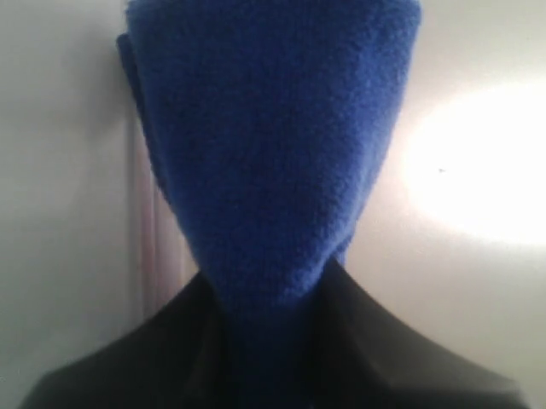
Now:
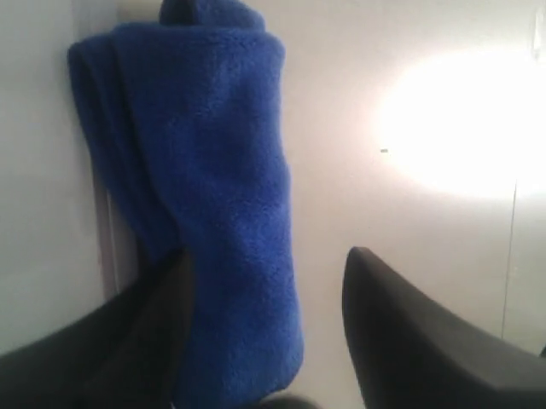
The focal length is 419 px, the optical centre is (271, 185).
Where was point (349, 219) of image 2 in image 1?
[409, 244]
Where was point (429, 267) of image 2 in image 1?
[493, 308]
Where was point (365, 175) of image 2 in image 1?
[426, 195]
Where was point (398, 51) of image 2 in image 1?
[461, 65]
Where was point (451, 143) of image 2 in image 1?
[514, 170]
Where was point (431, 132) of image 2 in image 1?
[494, 155]
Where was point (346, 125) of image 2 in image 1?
[407, 139]
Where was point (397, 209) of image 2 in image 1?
[459, 237]
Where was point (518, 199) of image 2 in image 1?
out of view
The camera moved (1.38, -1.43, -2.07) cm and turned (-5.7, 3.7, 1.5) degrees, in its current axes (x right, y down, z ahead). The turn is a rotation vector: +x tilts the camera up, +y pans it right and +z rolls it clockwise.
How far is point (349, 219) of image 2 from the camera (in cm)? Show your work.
Match in image 1: (409, 244)
Lens distortion: small
Corrected for the turn = (409, 244) rotated by (5.7, -3.7, -1.5) degrees = (379, 198)
Parallax in x = 379 − 349 = 30 px
Pixels from centre = 379 − 271 = 108 px
Depth = (focal length × move right − pixels from centre × move ahead) / parallax = (419 × 1.38 − 108 × (-2.07)) / 30 = (578.22 − (-223.56)) / 30 = 801.78 / 30 = 26.7 cm
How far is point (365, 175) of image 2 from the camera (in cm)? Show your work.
Match in image 1: (426, 195)
Lens distortion: small
Corrected for the turn = (426, 195) rotated by (5.7, -3.7, -1.5) degrees = (396, 150)
Parallax in x = 396 − 365 = 31 px
Pixels from centre = 396 − 271 = 125 px
Depth = (focal length × move right − pixels from centre × move ahead) / parallax = (419 × 1.38 − 125 × (-2.07)) / 31 = (578.22 − (-258.75)) / 31 = 836.97 / 31 = 27.0 cm
